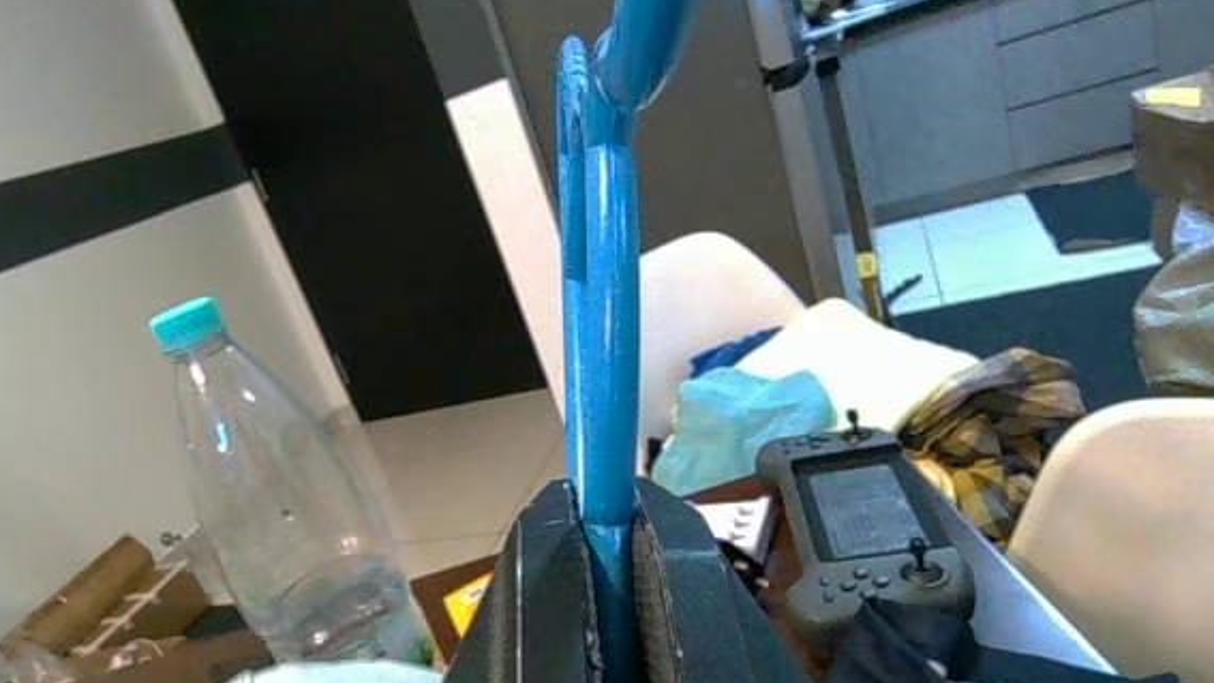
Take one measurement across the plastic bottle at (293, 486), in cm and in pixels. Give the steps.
Physical span ≈ 7.1 cm
Opposite edges: (204, 526), (347, 463)
Span in the image = sqrt((347 - 204)^2 + (526 - 463)^2) = 156 px
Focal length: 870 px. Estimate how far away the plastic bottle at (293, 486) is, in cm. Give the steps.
Depth = focal length * physical span / span in the image = 870 * 7.1 / 156 = 39.6 cm
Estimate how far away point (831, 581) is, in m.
0.456
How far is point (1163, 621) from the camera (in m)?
0.518
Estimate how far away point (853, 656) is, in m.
0.413
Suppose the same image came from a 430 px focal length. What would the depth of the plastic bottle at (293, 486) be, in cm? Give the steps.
Depth = focal length * physical span / span in the image = 430 * 7.1 / 156 = 19.6 cm
